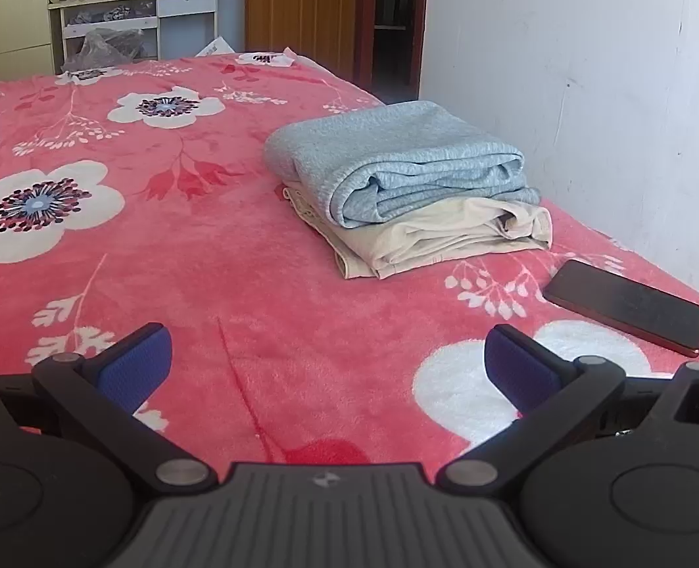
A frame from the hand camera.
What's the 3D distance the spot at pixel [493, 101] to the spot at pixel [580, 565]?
187.6 centimetres
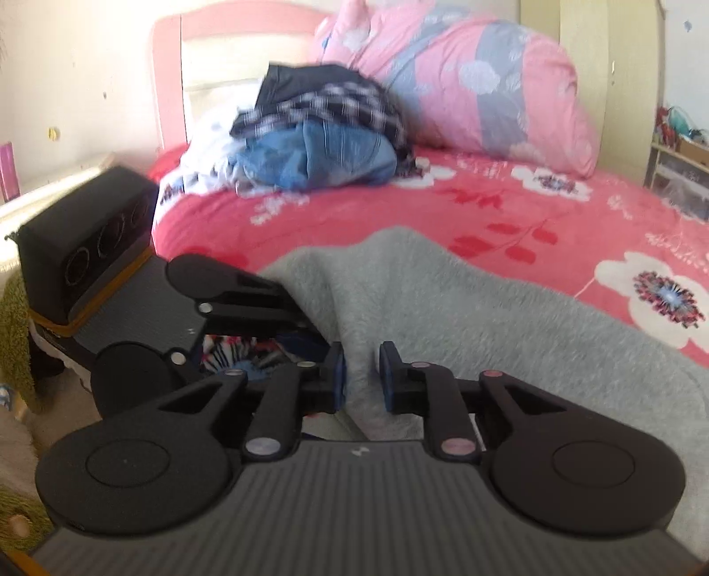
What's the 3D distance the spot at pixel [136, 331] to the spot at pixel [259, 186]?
48.2 centimetres
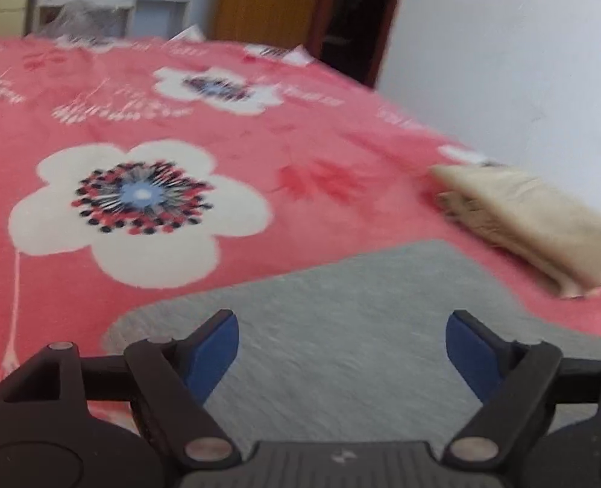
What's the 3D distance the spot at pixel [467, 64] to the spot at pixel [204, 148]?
151.0 centimetres
